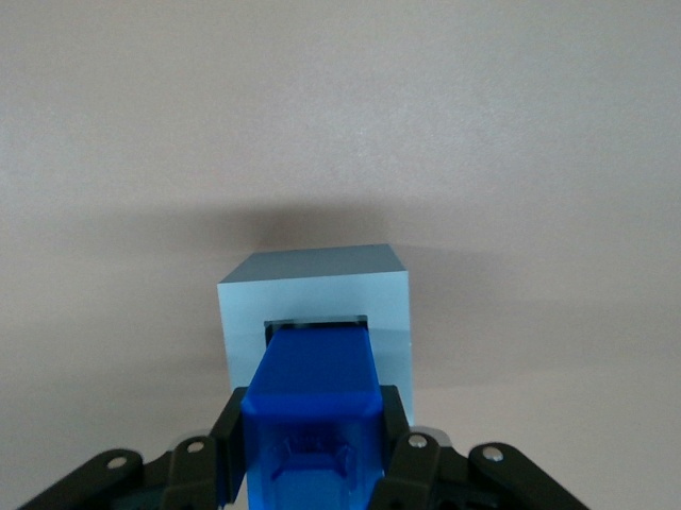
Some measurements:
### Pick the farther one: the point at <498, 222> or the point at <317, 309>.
The point at <498, 222>

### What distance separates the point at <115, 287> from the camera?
About 27.1 cm

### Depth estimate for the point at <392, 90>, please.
About 25.3 cm

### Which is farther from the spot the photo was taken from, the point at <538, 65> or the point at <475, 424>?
The point at <475, 424>

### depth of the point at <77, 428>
About 28.8 cm

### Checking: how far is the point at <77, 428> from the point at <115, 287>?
About 11.0 cm

